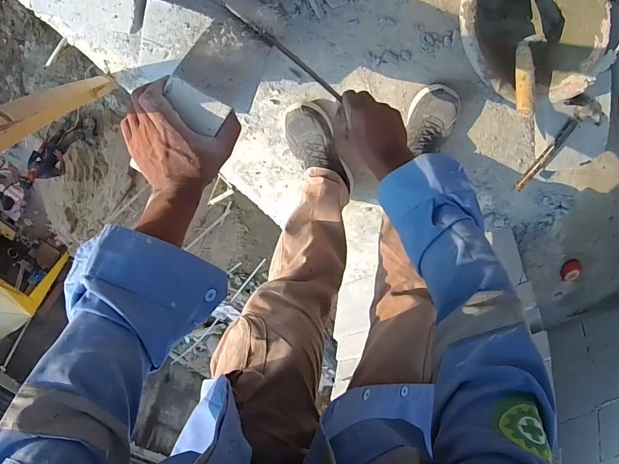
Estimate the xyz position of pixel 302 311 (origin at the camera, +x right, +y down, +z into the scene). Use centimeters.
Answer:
(-0.8, 13.3, 65.5)

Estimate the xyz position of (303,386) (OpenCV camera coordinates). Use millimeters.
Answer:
(1, 235, 572)

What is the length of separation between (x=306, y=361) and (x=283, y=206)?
54.2 cm

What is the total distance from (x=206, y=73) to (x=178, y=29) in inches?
8.08

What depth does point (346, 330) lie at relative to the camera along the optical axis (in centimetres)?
113.3

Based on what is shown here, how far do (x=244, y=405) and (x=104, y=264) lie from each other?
32.6 centimetres

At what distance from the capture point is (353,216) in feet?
3.481

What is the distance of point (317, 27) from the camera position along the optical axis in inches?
27.44

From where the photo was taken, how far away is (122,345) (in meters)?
0.288

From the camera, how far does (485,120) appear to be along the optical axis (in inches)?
31.70

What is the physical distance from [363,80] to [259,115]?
253 millimetres

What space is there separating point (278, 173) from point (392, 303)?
492 mm

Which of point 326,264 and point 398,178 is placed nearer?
point 398,178

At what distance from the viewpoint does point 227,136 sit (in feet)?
1.375

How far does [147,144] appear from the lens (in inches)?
15.26

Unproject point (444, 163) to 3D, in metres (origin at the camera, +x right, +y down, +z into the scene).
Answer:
(0.172, -0.080, 0.462)

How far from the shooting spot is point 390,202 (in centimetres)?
49.7

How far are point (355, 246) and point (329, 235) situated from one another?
358 mm

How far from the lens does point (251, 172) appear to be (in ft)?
3.237
